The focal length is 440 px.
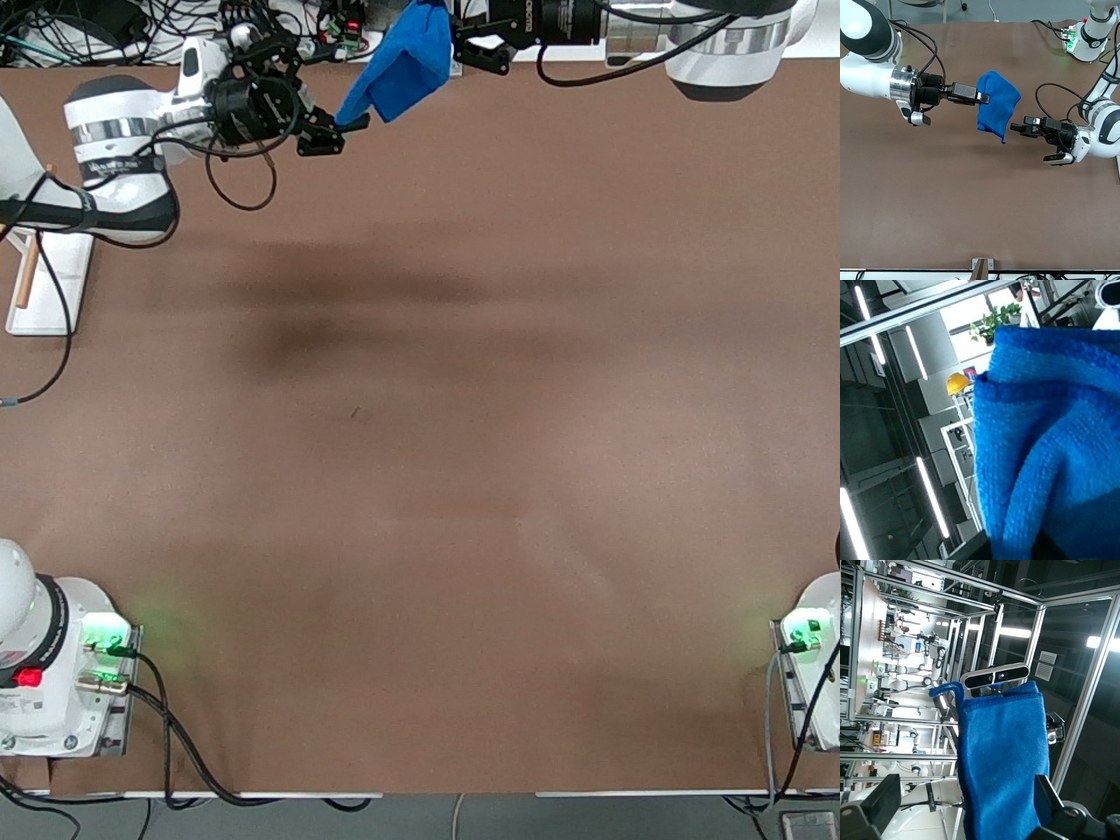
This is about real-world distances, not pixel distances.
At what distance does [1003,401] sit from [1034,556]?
48 mm

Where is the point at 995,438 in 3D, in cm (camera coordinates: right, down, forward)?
(0.5, 0.5, 12.5)

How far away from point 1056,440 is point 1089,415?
0.012 metres

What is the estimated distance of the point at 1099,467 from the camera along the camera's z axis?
0.396 feet

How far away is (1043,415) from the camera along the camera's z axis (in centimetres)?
12.4

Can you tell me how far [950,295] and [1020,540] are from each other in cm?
135.2

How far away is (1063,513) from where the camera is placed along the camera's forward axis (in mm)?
132

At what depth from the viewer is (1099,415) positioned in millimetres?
118

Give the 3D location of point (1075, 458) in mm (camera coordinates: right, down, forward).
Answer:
(27, 11, 122)

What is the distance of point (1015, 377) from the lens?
0.123 meters

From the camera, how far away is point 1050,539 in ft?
0.448

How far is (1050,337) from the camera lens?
0.120 m

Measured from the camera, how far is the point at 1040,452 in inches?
4.85

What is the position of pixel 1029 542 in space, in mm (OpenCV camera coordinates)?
(14, 34, 126)

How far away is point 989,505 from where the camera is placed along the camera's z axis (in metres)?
0.131
